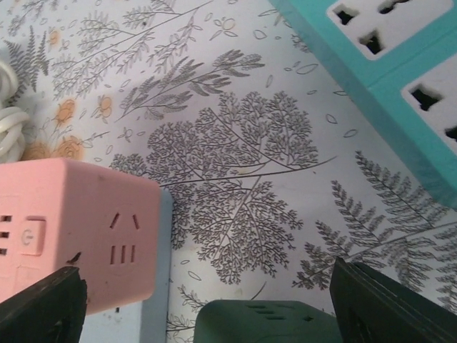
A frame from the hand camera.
Should the pink cube socket go down or up in the frame in order to reach the teal power strip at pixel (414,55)? -> up
Toward the pink cube socket: must the teal power strip shift left or right in the frame? -> left
